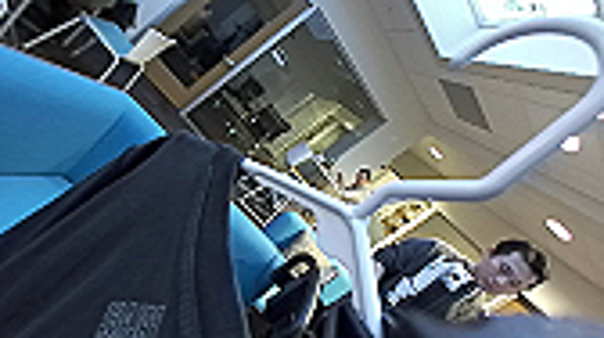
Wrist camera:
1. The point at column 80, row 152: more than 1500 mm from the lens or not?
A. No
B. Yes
A
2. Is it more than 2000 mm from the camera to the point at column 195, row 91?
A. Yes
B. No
A
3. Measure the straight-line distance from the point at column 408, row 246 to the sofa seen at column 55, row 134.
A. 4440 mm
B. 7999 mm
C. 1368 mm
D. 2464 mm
C
